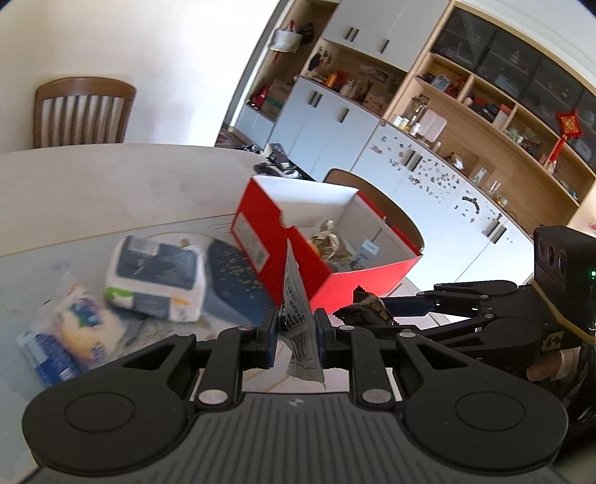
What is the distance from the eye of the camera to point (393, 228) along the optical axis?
53.8 centimetres

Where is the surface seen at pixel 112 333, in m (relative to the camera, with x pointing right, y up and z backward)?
(-0.174, -0.081, -0.213)

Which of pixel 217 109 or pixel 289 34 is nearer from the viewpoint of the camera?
pixel 217 109

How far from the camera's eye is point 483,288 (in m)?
0.207

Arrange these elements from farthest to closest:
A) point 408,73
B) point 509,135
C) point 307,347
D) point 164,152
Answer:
point 408,73
point 509,135
point 164,152
point 307,347

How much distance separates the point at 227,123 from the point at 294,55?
115.8 cm

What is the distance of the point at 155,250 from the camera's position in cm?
27.1

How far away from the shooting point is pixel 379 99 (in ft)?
6.965

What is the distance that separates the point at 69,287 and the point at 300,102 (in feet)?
8.690

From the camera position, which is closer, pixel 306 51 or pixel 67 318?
pixel 67 318

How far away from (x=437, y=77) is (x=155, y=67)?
2.041m

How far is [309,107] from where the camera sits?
2379 mm

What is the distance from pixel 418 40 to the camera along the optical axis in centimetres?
158.4

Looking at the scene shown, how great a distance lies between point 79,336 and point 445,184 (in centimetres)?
212.7

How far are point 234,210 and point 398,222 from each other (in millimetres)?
626

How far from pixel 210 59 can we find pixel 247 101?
2030mm

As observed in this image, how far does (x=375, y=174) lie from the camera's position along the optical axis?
212.6 centimetres

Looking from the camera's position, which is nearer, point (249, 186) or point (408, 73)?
point (249, 186)

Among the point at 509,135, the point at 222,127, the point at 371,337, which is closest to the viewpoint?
the point at 371,337

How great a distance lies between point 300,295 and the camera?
0.123 metres

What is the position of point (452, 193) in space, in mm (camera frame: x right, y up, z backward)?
(1141, 401, -1761)

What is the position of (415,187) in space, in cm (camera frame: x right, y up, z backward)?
(91.3, 46.4, -193.6)

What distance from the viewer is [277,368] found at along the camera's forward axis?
310mm
